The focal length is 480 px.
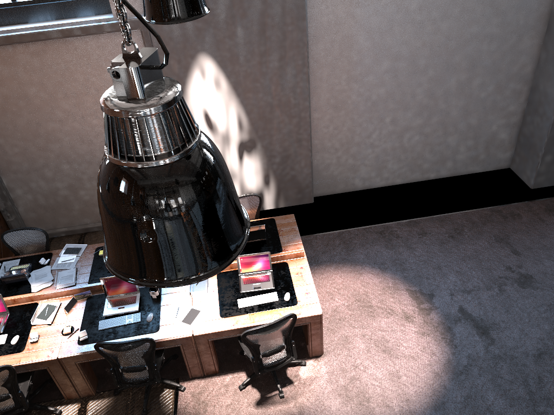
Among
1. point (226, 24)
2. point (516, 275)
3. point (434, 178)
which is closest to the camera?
point (226, 24)

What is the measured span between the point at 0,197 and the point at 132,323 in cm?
344

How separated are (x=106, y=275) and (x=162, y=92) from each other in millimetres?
5031

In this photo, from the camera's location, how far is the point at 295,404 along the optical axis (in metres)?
5.05

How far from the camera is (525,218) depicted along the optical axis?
7098mm

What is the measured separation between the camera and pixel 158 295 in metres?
5.38

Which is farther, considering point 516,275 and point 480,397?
point 516,275

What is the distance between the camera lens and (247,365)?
5.47 m

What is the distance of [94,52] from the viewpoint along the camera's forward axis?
6.06 m

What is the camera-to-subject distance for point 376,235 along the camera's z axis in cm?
706

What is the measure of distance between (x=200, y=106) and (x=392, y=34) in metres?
2.77

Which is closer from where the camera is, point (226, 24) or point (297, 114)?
point (226, 24)

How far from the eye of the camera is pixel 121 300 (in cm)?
534

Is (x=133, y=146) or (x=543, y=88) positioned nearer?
(x=133, y=146)

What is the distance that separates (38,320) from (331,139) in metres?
4.62

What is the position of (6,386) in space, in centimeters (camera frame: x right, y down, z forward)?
(-260, 171, 460)

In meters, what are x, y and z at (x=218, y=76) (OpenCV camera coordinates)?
(-0.75, -1.68, 6.14)

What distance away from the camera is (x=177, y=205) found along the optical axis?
121 cm

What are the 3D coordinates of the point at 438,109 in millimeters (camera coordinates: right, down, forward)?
(2458, -1494, 7302)

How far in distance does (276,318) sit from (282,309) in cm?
13

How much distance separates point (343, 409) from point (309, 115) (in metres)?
3.79

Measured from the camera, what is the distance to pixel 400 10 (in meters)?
6.32

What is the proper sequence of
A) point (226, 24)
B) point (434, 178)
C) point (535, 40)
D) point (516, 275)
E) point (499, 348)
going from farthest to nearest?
1. point (434, 178)
2. point (535, 40)
3. point (516, 275)
4. point (226, 24)
5. point (499, 348)
